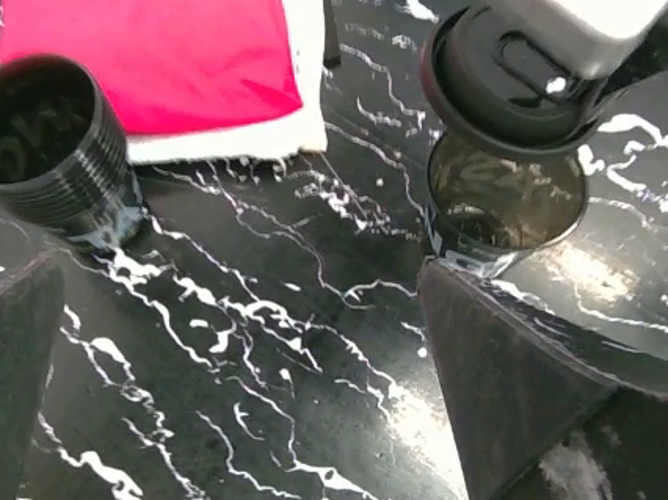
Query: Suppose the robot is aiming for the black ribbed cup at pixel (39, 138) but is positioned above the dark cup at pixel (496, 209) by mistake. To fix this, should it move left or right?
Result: Left.
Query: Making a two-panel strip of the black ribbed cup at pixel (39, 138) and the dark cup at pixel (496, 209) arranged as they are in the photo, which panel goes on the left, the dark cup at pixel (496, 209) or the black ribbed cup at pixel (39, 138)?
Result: The black ribbed cup.
